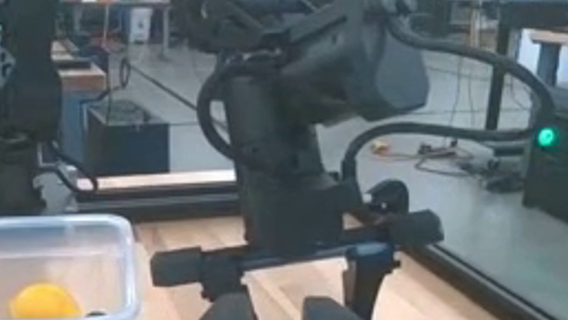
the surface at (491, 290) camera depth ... 59.5cm
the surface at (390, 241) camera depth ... 46.3cm
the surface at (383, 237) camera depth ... 46.3cm
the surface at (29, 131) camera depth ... 66.7cm
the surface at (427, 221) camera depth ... 47.2cm
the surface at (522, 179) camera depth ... 381.4cm
